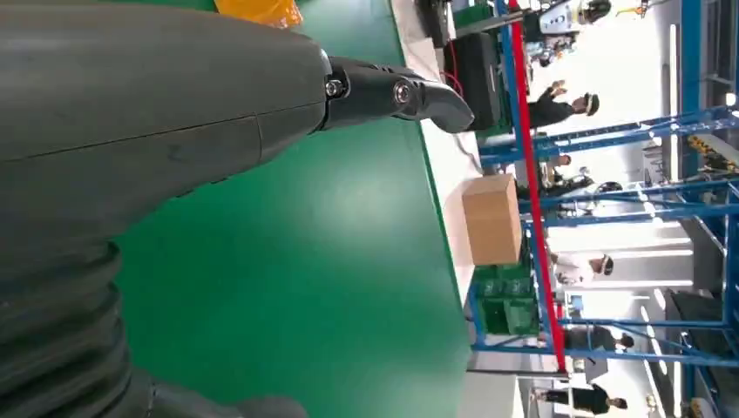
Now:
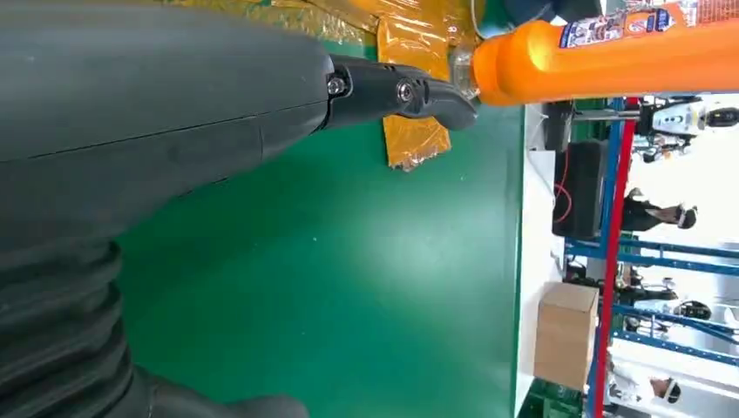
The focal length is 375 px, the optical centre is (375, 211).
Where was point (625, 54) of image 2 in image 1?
out of view
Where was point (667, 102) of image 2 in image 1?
[549, 5]
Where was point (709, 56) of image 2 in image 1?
out of view
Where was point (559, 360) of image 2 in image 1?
[491, 242]
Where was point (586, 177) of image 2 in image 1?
[474, 68]
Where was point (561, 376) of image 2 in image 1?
[497, 255]
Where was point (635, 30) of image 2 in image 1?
out of view
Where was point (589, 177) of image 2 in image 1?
[477, 67]
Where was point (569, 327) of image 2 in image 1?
[492, 210]
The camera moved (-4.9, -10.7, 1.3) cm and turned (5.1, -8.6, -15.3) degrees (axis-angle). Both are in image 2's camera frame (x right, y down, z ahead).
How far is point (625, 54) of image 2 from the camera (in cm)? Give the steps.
Match in image 1: out of view, so can't triangulate
Estimated depth ~ 31.6 cm
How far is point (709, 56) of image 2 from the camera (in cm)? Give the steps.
Match in image 1: out of view, so can't triangulate
Estimated depth ~ 28.3 cm
